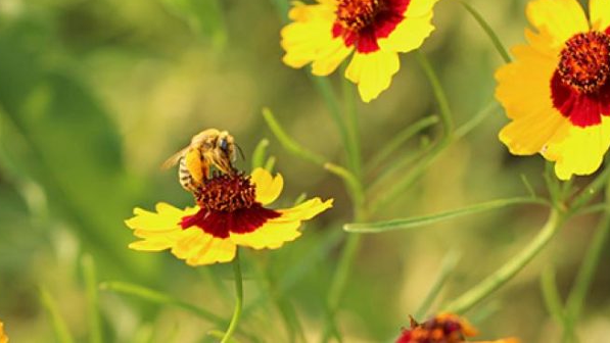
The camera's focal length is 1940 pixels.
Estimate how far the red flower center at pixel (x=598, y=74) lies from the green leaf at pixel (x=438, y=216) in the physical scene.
31 mm.
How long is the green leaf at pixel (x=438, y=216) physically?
29 mm.
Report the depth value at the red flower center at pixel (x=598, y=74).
278 mm.
